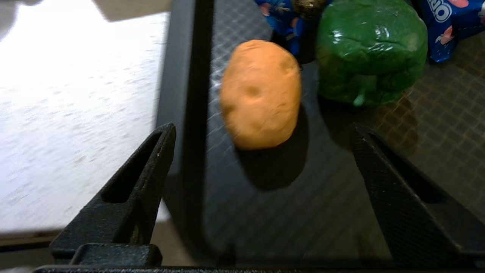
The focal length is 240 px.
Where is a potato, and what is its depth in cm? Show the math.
Location: (261, 94)
Edge pixels: (260, 40), (260, 149)
Span in pixels = 149 - 40 = 109 px
True span: about 8.0 cm
Depth = focal length * true span / span in pixels = 240 * 8.0 / 109 = 17.6 cm
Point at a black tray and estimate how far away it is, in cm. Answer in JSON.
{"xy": [265, 212], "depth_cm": 19.0}
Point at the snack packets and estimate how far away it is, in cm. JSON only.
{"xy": [451, 22], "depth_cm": 19.9}
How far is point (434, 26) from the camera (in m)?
0.207
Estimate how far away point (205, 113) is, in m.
0.219
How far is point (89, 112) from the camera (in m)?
0.238
